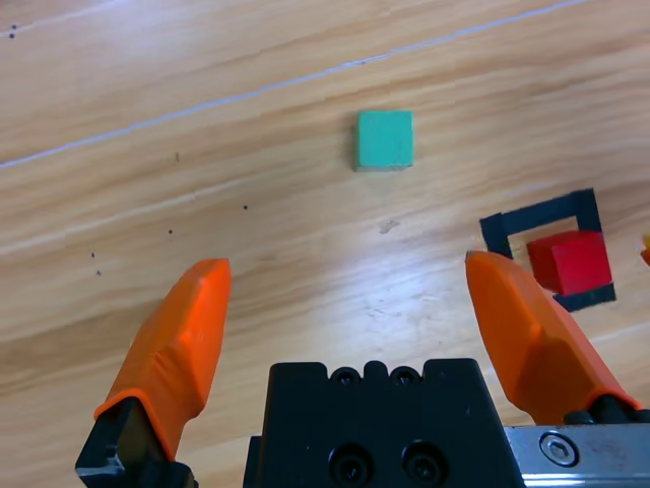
Input: Can you estimate how wide the green cube @ 384,131 actually is?
A. 0.022 meters B. 0.077 meters C. 0.041 meters D. 0.142 meters
Output: C
